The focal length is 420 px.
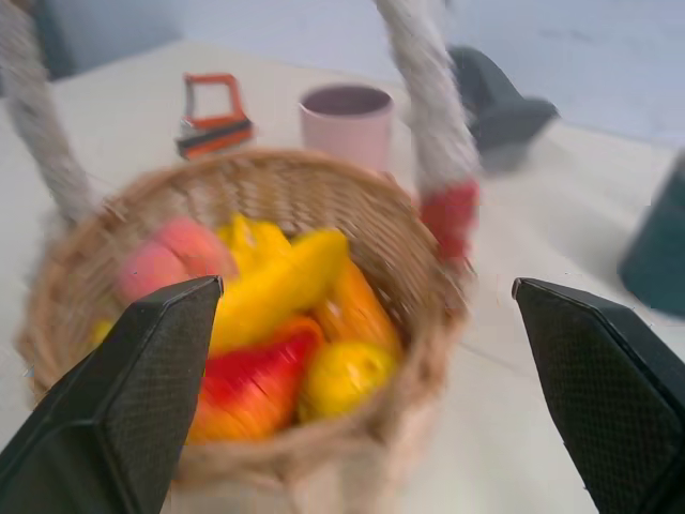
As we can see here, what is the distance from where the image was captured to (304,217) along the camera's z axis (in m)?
0.286

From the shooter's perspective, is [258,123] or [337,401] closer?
[337,401]

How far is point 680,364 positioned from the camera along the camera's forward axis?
0.062 metres

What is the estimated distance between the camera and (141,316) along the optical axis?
0.073m

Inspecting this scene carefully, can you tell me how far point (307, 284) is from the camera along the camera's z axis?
22.6 centimetres

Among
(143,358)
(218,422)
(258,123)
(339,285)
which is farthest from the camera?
(258,123)

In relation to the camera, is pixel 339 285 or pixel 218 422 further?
pixel 339 285

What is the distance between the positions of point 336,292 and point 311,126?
0.551 ft

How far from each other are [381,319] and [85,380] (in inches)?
7.23

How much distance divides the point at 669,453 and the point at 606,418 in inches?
0.46

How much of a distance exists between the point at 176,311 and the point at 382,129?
0.307 m

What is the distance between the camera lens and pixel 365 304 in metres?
0.237

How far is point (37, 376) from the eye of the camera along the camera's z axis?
0.498 feet

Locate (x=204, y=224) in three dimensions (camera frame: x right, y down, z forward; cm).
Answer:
(-8.5, -2.1, 27.3)

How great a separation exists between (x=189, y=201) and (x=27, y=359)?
13.1 centimetres

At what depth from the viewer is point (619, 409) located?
65mm

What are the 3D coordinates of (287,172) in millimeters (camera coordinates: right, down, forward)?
(-32, -55, 278)

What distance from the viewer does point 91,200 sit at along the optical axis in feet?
0.705

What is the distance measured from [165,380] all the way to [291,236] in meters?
0.223

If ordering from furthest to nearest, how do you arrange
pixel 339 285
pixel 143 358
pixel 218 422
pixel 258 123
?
pixel 258 123 > pixel 339 285 > pixel 218 422 > pixel 143 358

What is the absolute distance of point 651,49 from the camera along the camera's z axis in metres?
0.436

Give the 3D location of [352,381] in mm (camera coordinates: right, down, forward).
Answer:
(7, 55, 187)
